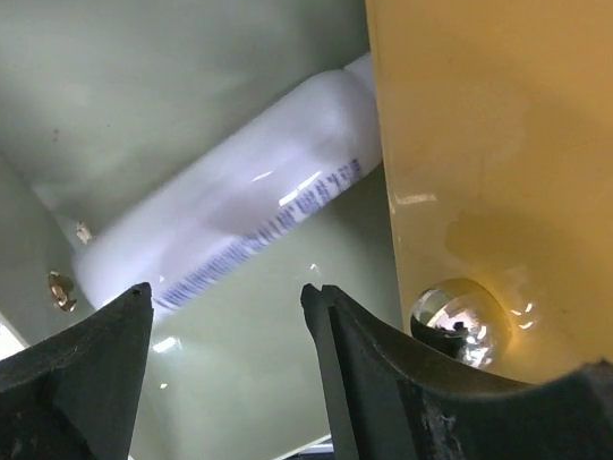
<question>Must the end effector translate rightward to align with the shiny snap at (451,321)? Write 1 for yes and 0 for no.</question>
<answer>1</answer>
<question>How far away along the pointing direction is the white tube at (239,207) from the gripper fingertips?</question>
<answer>Around 0.033 m forward.</answer>
